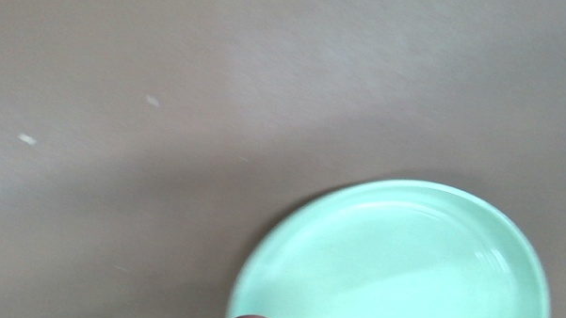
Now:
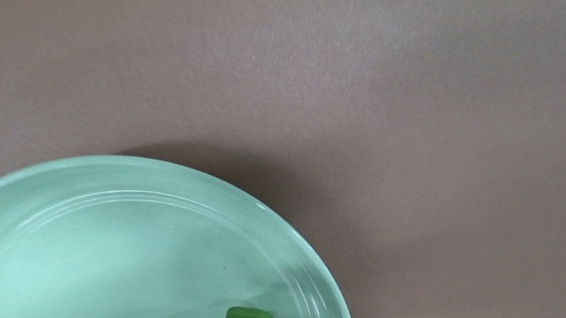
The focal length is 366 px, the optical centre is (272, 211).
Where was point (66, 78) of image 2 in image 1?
[355, 122]
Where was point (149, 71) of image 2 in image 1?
[412, 120]
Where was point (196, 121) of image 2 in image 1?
[438, 154]
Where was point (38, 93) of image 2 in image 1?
[334, 132]
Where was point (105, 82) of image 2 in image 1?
[382, 125]
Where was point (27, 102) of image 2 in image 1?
[326, 137]
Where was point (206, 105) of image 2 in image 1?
[447, 143]
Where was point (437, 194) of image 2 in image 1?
out of view
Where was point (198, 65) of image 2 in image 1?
[446, 116]
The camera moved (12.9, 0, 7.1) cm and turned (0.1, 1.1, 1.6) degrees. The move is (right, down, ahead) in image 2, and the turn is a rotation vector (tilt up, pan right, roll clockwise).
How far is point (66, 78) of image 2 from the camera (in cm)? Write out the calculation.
Same point in image 1: (355, 122)
Lens distortion: small
With the camera's turn undone = (355, 122) rotated by (-0.1, -1.1, -1.6) degrees = (345, 121)
Shift in x = 345 - 66 = 279 px
Pixels from centre = 345 - 272 = 73 px
Depth = (focal length × move right - pixels from centre × move ahead) / shift = (366 × 12.9 - 73 × 7.1) / 279 = (4721.4 - 518.3) / 279 = 4203.1 / 279 = 15.1 cm
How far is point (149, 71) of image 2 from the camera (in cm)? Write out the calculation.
Same point in image 1: (412, 120)
Lens distortion: small
With the camera's turn undone = (412, 120) rotated by (-0.1, -1.1, -1.6) degrees = (401, 118)
Shift in x = 401 - 149 = 252 px
Pixels from centre = 401 - 272 = 129 px
Depth = (focal length × move right - pixels from centre × move ahead) / shift = (366 × 12.9 - 129 × 7.1) / 252 = (4721.4 - 915.9) / 252 = 3805.5 / 252 = 15.1 cm
